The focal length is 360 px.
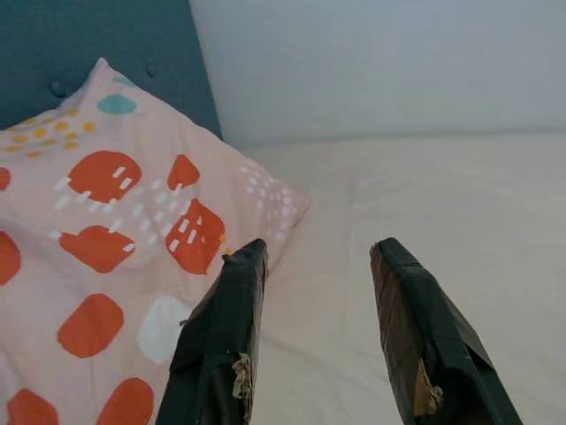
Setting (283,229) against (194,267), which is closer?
(194,267)

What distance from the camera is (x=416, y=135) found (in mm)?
854

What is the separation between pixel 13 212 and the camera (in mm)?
303

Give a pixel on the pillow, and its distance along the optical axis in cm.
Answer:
(106, 231), 33.9 cm

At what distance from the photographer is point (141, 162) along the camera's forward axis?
417 millimetres

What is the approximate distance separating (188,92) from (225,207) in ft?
1.563

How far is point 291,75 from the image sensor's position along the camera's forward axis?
86.3cm

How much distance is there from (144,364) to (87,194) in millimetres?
173

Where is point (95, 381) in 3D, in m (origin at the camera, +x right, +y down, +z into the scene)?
(-0.140, 0.129, 0.266)

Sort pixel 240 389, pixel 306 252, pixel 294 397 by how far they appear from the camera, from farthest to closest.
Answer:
pixel 306 252, pixel 294 397, pixel 240 389

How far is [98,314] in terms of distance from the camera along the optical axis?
290mm

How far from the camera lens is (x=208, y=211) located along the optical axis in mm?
433

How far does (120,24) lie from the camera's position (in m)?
0.631

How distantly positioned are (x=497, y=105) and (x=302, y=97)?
0.438 meters

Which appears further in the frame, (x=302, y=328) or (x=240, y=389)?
(x=302, y=328)

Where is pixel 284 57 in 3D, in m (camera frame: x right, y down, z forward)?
(0.002, -0.354, 0.849)

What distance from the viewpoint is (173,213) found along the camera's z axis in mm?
398

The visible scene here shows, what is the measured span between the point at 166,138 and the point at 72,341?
27.7 cm
